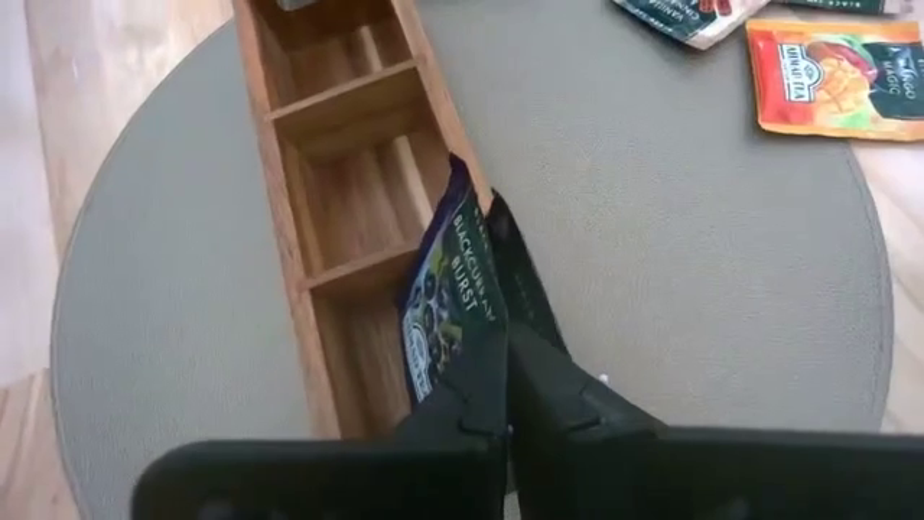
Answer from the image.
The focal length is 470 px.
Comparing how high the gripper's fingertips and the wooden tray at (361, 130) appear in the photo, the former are lower.
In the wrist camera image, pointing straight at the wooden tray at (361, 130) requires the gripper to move up.
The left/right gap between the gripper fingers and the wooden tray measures 5 cm to the left.
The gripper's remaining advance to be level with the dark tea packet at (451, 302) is 2 cm.
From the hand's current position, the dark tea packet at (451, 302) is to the left.
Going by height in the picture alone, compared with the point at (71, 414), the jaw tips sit higher.
